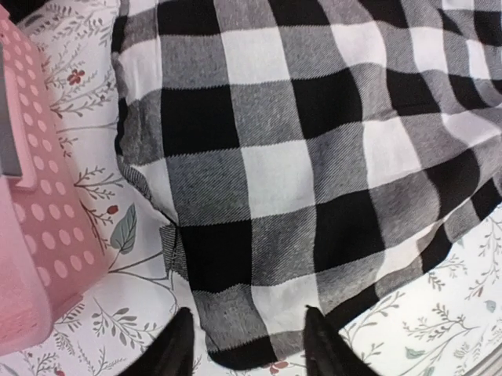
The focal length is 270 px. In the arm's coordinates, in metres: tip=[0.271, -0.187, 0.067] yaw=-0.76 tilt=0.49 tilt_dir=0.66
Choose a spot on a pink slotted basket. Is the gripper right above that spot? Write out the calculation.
Pink slotted basket: at (51, 254)
Going straight down, the gripper lands at: (242, 279)
Offset right in the picture: about -0.089 m
Offset up in the picture: about 0.020 m
Picture right, in the arm's axes = (cos(yaw), sin(yaw)) = (cos(-0.76), sin(-0.76)) = (0.725, -0.689)
Picture up, in the arm's axes = (-sin(yaw), cos(yaw)) = (0.689, 0.725)
Move = offset right * picture right + offset up * picture up = -0.089 * (0.725, -0.689) + 0.020 * (0.689, 0.725) = (-0.051, 0.076) m
Target = tip + move = (0.271, -0.187) + (-0.051, 0.076) = (0.220, -0.111) m
Distance to move = sqrt((-0.051)^2 + 0.076^2) = 0.092 m
Lined up (within 0.02 m)? 0.092 >= 0.02, so no
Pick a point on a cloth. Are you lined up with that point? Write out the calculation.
Cloth: at (314, 144)
Going straight down, the gripper lands at: (242, 279)
Offset right in the picture: about 0.043 m
Offset up in the picture: about 0.077 m
Picture right, in the arm's axes = (cos(yaw), sin(yaw)) = (cos(-0.76), sin(-0.76)) = (0.725, -0.689)
Picture up, in the arm's axes = (-sin(yaw), cos(yaw)) = (0.689, 0.725)
Move = offset right * picture right + offset up * picture up = 0.043 * (0.725, -0.689) + 0.077 * (0.689, 0.725) = (0.084, 0.026) m
Target = tip + move = (0.271, -0.187) + (0.084, 0.026) = (0.355, -0.161) m
Distance to move = sqrt(0.084^2 + 0.026^2) = 0.088 m
Lined up (within 0.02 m)? 0.088 >= 0.02, so no
